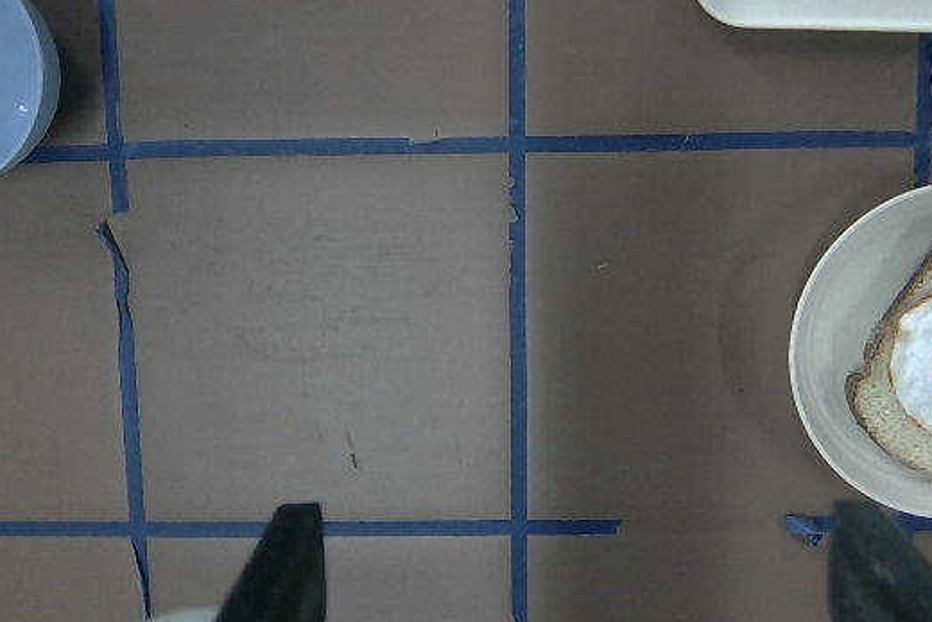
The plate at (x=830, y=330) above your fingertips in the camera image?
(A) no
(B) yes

(B) yes

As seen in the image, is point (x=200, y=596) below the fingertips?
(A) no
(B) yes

(B) yes

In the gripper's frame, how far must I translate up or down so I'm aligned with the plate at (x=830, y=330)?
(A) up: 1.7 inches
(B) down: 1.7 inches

(B) down: 1.7 inches

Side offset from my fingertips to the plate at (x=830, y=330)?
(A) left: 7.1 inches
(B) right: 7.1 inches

(B) right: 7.1 inches

